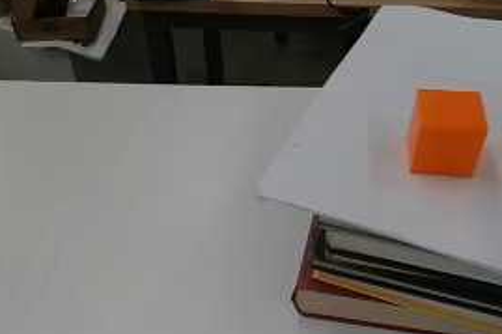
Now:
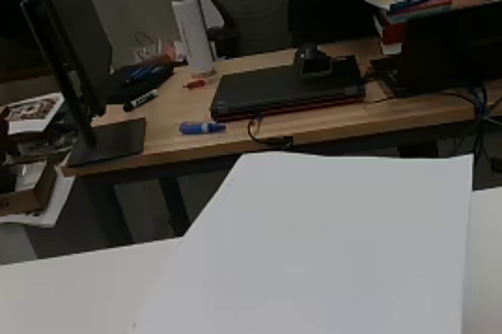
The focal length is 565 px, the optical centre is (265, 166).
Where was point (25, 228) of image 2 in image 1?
[70, 57]
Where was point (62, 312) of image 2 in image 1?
[152, 135]
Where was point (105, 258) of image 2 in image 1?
[191, 92]
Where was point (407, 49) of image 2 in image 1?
out of view
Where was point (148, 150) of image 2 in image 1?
out of view
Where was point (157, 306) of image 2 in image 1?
[319, 132]
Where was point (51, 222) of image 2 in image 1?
[99, 56]
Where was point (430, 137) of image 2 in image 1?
out of view
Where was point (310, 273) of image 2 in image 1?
hidden
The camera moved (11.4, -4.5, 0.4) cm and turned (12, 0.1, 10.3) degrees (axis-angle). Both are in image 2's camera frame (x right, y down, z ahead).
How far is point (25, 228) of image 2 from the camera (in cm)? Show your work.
Match in image 1: (70, 57)
Lens distortion: small
Without the rotation = (70, 57) rotated by (-12, -0.1, -10.3) degrees = (66, 212)
Disparity in x = 66 − 25 = 41 px
Pixels from centre = 66 − 265 = -199 px
Depth = (focal length × move right − pixels from centre × move ahead) / disparity = (565 × 11.4 − (-199) × 0.4) / 41 = (6441 − (-79.6)) / 41 = 6520.6 / 41 = 159.0 cm
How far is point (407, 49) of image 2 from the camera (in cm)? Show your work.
Match in image 1: out of view, so can't triangulate
Depth ≈ 117.8 cm
